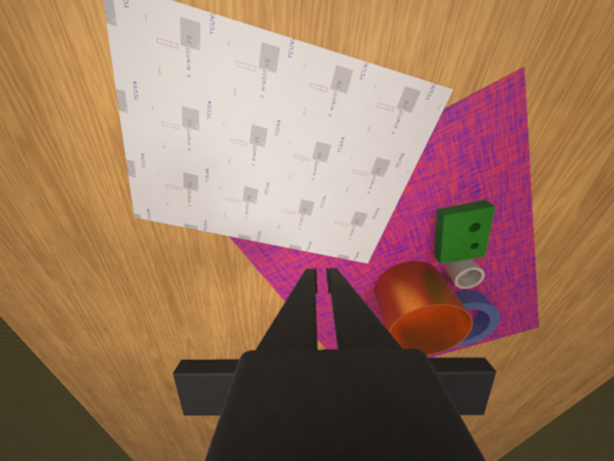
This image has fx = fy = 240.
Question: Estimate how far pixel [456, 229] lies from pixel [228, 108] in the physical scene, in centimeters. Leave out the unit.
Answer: 28

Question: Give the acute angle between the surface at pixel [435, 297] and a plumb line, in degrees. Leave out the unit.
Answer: 0

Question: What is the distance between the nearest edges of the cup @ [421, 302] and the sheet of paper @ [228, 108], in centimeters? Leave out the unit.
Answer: 3

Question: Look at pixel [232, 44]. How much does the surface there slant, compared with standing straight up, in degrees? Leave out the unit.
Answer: 90

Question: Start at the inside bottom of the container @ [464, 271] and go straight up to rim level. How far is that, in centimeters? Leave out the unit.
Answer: 2

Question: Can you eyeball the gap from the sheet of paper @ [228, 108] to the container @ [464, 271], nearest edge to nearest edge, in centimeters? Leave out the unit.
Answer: 11

